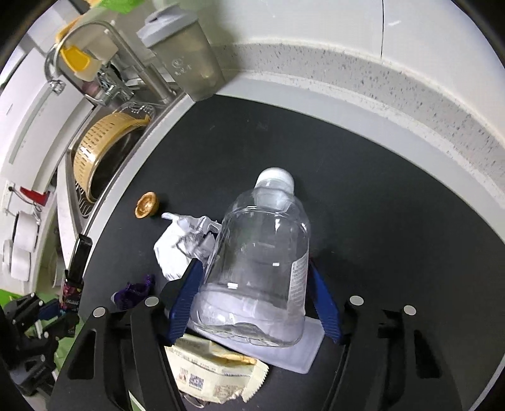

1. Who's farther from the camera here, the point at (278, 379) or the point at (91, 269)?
the point at (91, 269)
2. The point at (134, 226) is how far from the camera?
22.4 cm
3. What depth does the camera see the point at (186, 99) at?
29.1 cm
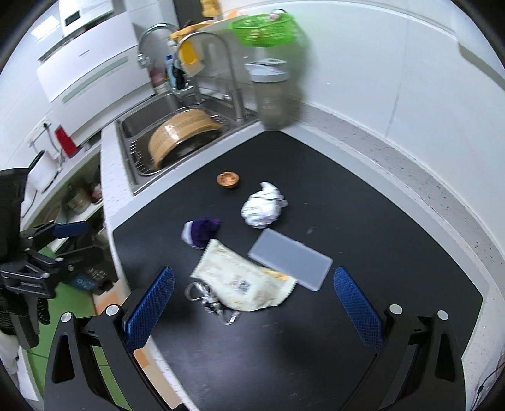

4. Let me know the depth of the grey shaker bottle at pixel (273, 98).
37.0 cm
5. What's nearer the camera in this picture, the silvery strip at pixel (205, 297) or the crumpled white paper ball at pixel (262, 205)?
the silvery strip
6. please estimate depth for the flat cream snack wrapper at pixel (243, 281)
22.8 cm
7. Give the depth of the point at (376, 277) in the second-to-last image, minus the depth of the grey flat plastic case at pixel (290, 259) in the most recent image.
-12.7 cm
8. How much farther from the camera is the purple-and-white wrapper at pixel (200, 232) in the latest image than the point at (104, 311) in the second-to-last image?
21.2 cm
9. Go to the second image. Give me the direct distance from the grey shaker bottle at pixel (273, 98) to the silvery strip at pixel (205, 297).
40.2 cm
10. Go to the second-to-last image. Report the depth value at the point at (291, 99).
21.8 cm
